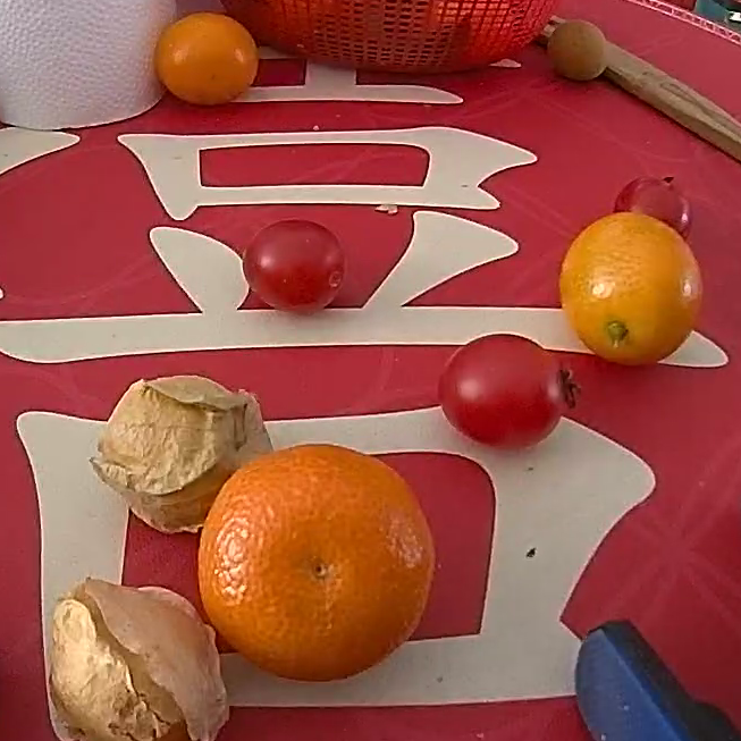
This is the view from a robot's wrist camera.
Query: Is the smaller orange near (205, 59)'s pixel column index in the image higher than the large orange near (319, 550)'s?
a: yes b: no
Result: b
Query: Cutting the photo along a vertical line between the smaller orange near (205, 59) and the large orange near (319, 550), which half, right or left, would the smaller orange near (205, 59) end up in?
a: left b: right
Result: a
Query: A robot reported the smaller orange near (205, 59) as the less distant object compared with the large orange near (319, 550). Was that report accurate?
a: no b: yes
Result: a
